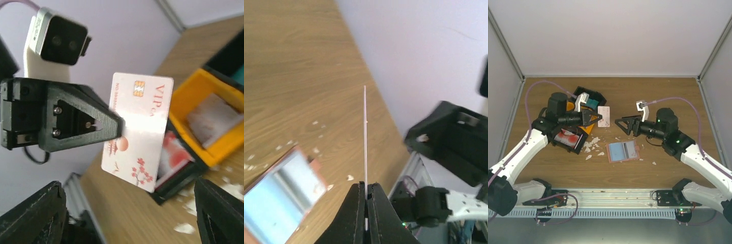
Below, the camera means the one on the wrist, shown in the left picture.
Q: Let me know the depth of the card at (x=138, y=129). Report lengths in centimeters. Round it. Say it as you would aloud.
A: Fifteen centimetres.
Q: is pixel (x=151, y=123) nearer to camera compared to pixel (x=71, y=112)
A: Yes.
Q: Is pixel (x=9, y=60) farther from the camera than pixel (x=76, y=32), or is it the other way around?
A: Pixel (x=9, y=60).
